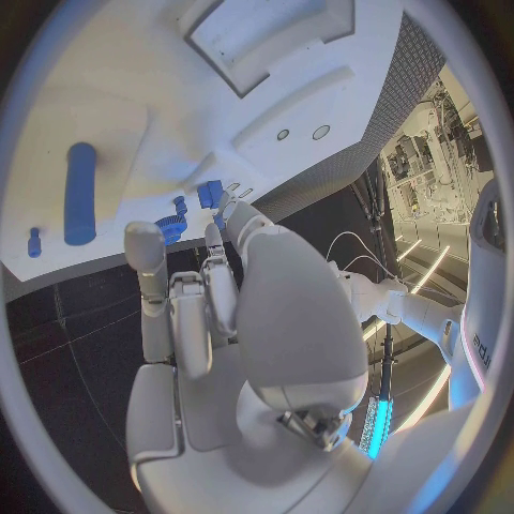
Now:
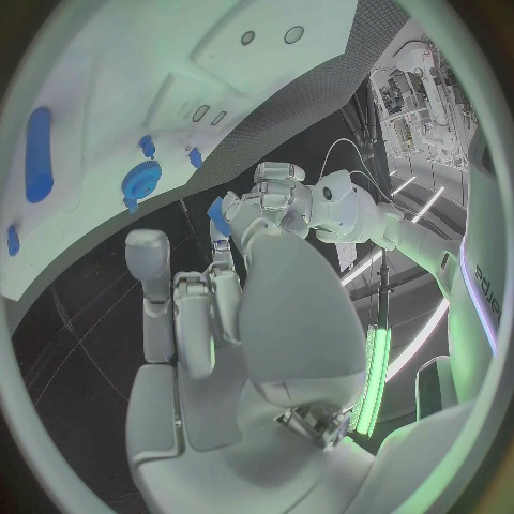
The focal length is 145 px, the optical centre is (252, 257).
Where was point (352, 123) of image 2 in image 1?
[362, 197]
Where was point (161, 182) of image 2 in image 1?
[184, 234]
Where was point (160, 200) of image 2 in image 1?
[178, 246]
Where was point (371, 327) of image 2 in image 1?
[372, 399]
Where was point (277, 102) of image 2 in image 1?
[297, 181]
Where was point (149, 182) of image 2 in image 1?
[175, 233]
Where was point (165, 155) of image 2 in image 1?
[193, 214]
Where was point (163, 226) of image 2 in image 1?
[173, 265]
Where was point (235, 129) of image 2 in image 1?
[256, 200]
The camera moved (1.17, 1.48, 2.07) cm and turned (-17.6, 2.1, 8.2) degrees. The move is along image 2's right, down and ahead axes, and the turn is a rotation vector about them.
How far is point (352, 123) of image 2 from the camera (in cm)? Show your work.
Same point in image 1: (362, 197)
Lens distortion: too large to triangulate
Estimated depth ≈ 43.3 cm
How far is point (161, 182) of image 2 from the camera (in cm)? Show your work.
Same point in image 1: (184, 234)
Lens distortion: too large to triangulate
Estimated depth ≈ 23.0 cm
